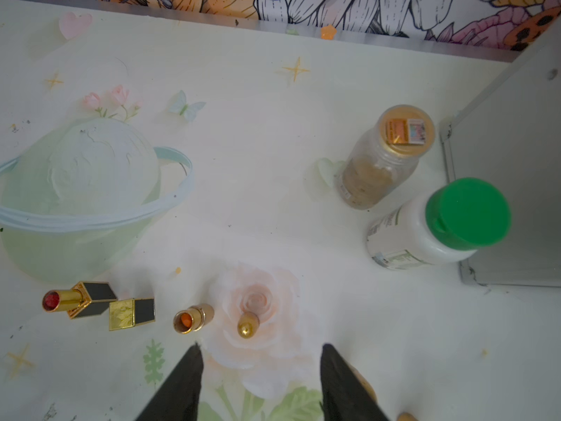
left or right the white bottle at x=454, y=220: Right
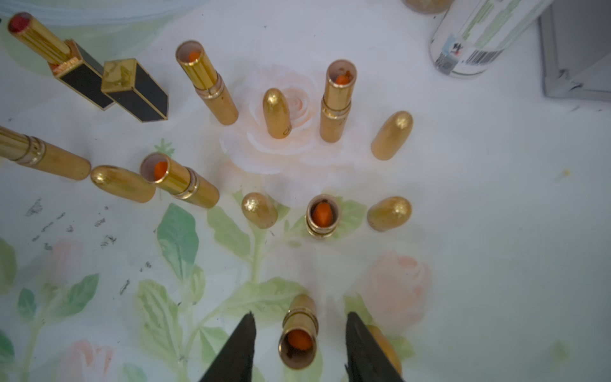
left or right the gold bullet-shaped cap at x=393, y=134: Right
